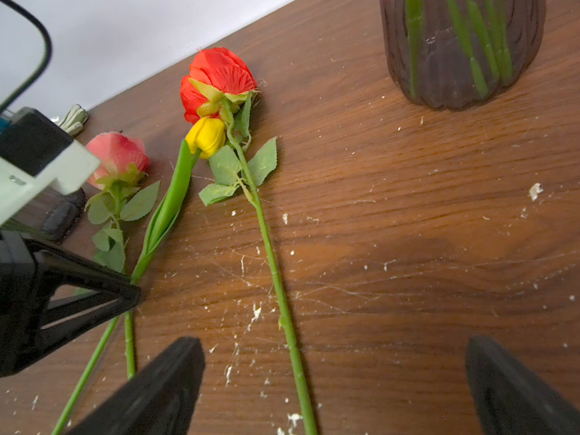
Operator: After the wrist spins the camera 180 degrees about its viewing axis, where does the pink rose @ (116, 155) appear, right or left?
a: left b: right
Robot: b: right
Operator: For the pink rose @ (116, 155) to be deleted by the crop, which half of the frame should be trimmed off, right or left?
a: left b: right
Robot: a: left
